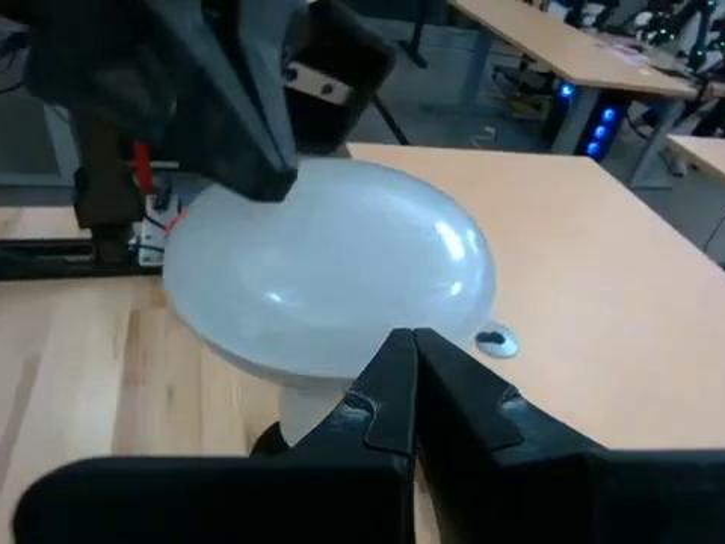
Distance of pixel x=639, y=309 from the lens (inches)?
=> 32.1 inches
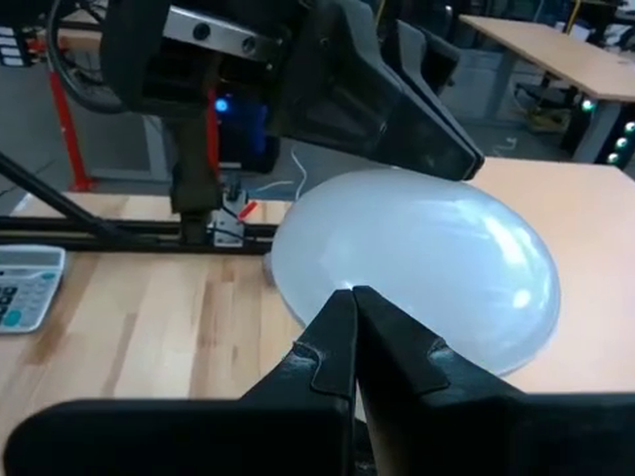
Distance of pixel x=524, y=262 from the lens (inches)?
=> 5.6 inches
